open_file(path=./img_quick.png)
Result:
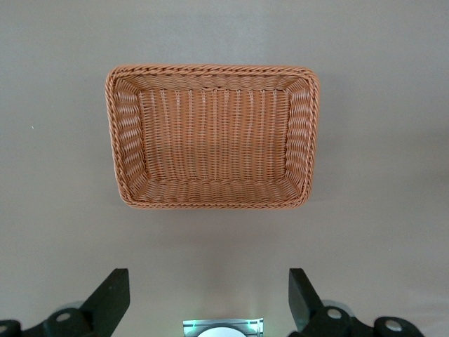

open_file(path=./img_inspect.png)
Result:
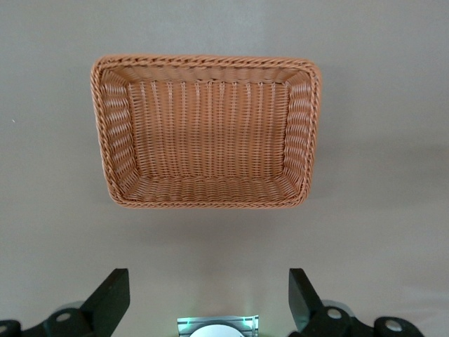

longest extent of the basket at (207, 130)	34.2 centimetres
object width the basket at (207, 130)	24.1 centimetres
